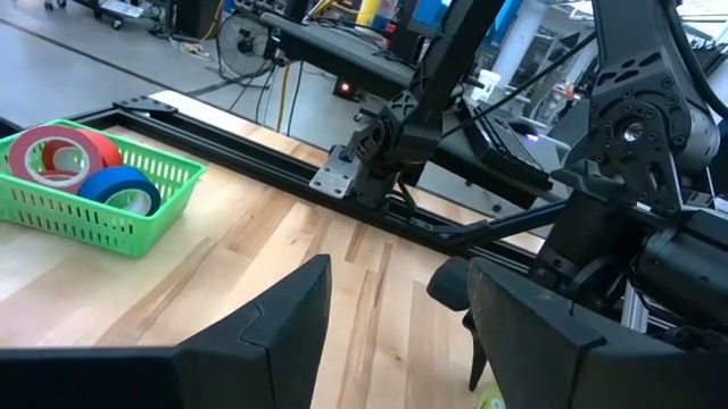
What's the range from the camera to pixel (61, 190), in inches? 12.4
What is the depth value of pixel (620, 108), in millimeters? 258
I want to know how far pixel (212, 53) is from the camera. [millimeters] 3759
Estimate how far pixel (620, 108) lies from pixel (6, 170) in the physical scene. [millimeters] 499
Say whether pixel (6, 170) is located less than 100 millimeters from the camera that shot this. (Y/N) N
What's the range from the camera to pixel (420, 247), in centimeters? 50.8
